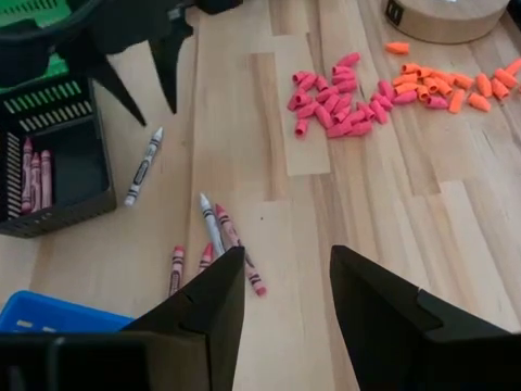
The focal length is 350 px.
Operator: Say whether the pink crayon near (223, 216) is left of the gripper.
Robot: Yes
Operator: how far is the hand from the magenta crayon near (179, 253) at the finger tips
[metres] Tell me briefly.
Robot: roughly 0.210 m
Operator: Is the separation between the black basket near (47, 112) and the tool tip below 0.2 m?
Robot: No
Operator: How would you describe where the blue basket near (35, 313) is, relative to the fingers, on all three gripper axes, in metres? Reply in plain English.
Robot: 0.168 m left, 0.108 m down and 0.107 m forward in the hand's frame.
Operator: Ignoring left-right and up-down, how far ahead of the fingers along the gripper's axis is the pink crayon near (223, 216), in metres? Tell me briefly.
Robot: About 0.196 m along the axis.
